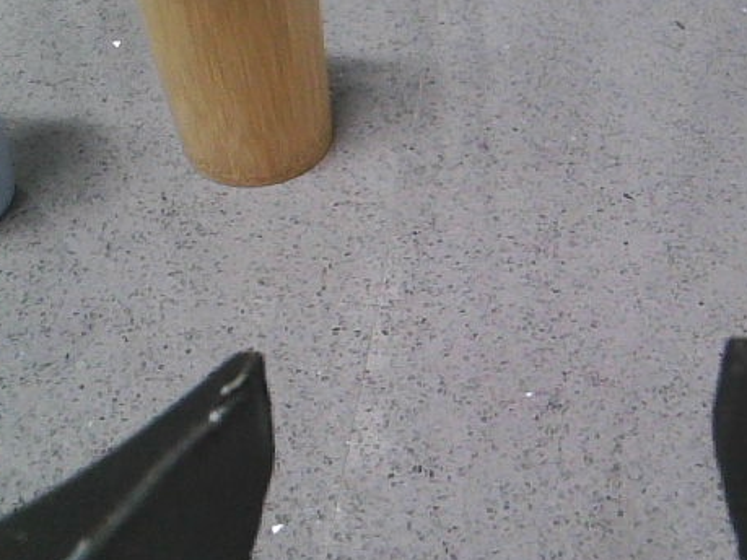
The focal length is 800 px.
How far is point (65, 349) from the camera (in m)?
0.34
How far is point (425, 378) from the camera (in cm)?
34.4
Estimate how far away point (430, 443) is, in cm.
32.4
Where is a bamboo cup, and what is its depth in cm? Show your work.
Pixel: (233, 17)
Edge pixels: (155, 58), (317, 4)
Size in pixels = √((317 - 155)² + (58 - 4)²) = 171 px
Physical size ≈ 7.7 cm
Depth = focal length · physical size / size in pixels = 800 · 7.7 / 171 = 36.0 cm
